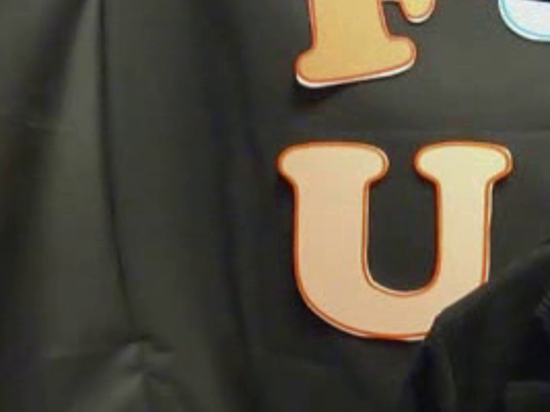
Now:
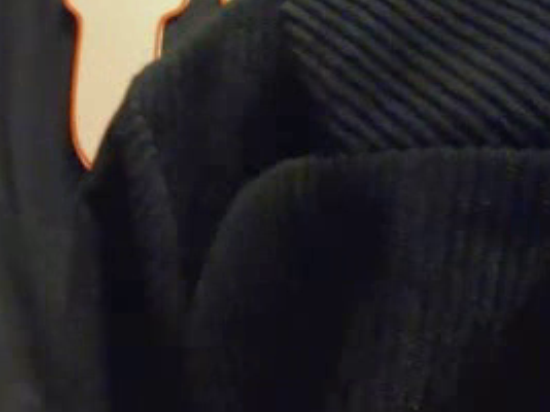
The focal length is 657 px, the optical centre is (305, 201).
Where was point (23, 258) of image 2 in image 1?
[259, 380]
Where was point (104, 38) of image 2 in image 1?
[317, 200]
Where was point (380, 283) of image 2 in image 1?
out of view
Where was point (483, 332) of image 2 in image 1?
out of view
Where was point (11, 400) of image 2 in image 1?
out of view
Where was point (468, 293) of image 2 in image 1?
out of view
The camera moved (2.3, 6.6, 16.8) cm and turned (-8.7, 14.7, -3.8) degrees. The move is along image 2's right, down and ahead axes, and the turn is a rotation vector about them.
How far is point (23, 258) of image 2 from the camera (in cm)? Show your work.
Same point in image 1: (259, 380)
Lens distortion: too large to triangulate
Depth by eye ~ 77.1 cm
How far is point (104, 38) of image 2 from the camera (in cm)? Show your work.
Same point in image 1: (317, 200)
Lens distortion: too large to triangulate
Depth by eye ~ 69.6 cm
